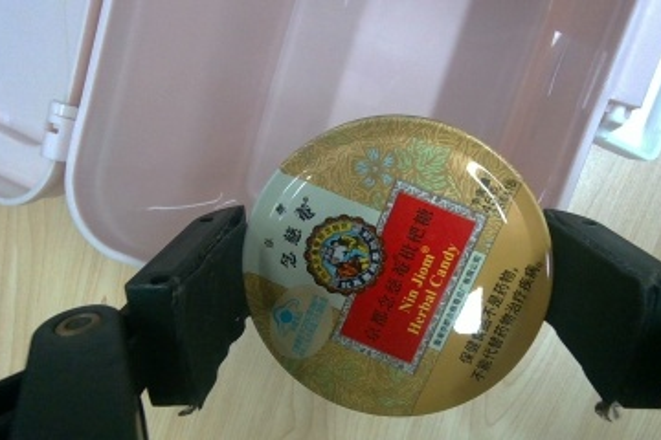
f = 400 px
Please tell me the depth of the round candy tin as seen from the camera. I need it in m. A rough figure will do.

0.09 metres

How wide does the hand have to open to take the round candy tin, in m? A rough figure will do.

0.07 metres

